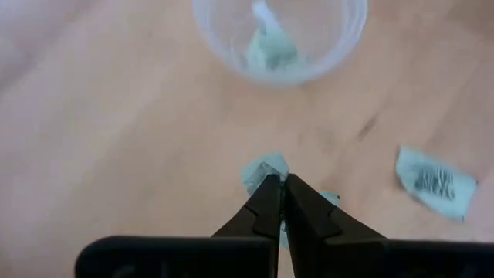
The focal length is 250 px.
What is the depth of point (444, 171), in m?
0.20
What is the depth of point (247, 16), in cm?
21.3
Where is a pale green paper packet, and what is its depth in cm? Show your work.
Location: (436, 181)
Endpoints: (396, 164), (470, 202)
Apparent size = √((470 − 396)² + (202 − 164)²) = 83 px
Physical size ≈ 6.6 cm
Distance = focal length × physical size ÷ apparent size = 250 × 6.6 ÷ 83 = 19.9 cm
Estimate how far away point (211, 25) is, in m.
0.21
